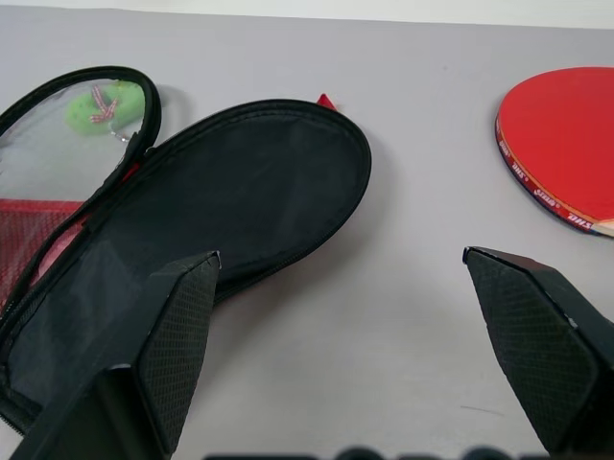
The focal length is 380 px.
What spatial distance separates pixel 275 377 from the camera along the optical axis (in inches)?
7.46

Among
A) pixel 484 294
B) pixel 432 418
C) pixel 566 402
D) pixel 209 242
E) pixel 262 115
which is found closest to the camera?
pixel 566 402

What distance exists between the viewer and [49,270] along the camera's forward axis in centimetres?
22.7

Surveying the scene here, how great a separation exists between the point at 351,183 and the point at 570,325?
0.190 meters

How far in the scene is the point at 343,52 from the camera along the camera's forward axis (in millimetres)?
366

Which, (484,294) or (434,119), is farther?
(434,119)

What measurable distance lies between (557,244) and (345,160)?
0.141m

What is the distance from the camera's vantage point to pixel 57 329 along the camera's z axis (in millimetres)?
211

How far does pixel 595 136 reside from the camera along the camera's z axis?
0.261 m

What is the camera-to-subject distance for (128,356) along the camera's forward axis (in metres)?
0.058

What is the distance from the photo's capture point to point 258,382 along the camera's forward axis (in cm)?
18.8

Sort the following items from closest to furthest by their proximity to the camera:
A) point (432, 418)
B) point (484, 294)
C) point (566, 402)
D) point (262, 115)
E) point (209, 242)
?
point (566, 402) → point (484, 294) → point (432, 418) → point (209, 242) → point (262, 115)

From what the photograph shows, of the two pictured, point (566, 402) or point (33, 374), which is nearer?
point (566, 402)

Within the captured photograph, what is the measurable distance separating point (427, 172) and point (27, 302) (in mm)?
266

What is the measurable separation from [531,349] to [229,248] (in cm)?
17.8

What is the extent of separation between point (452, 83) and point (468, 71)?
25 millimetres

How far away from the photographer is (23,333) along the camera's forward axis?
0.213 meters

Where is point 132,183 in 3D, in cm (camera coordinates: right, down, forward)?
(-12.5, -3.4, 27.6)

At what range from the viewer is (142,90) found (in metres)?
0.329

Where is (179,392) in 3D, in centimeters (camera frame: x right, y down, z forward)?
(-2.4, 3.2, 7.4)

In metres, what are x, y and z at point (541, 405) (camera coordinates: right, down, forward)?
(0.046, 0.034, 0.072)

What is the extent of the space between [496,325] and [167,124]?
0.305m

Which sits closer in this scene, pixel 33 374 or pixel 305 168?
pixel 33 374
